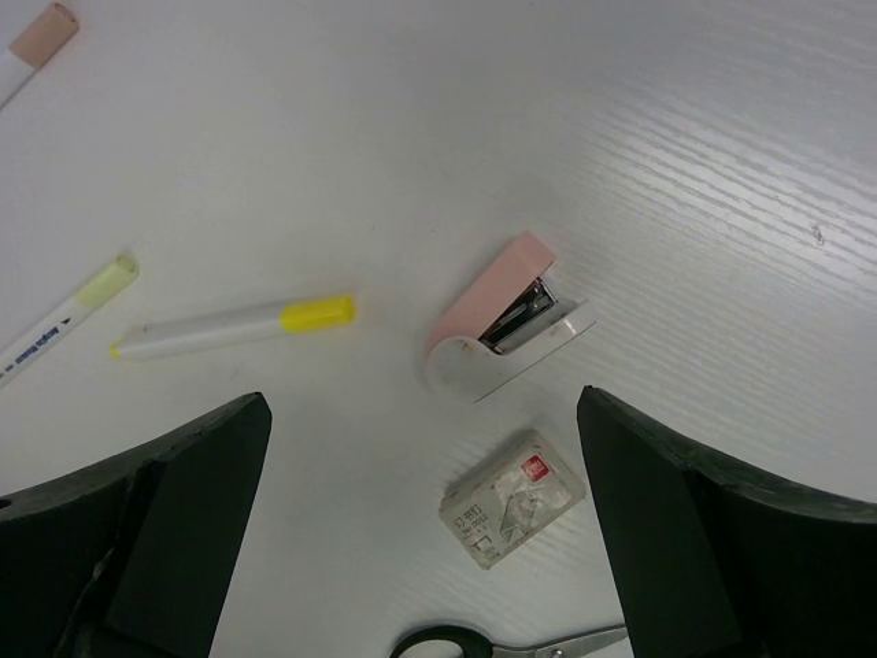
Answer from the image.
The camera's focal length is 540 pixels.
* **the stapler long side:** 5.9 cm
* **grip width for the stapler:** 3.7 cm
